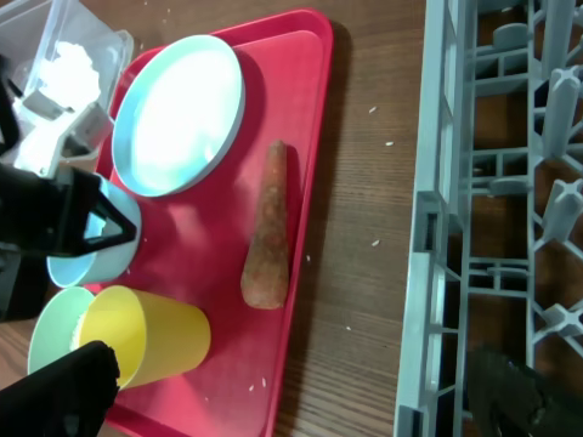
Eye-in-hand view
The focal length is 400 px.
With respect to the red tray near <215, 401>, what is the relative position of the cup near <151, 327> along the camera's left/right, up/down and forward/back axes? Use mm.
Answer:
left by 36mm, then up by 75mm, then back by 50mm
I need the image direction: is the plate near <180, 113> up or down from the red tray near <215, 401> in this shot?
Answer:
up
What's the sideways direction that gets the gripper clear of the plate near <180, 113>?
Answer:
right
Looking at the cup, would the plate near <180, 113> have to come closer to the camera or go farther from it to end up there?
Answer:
closer
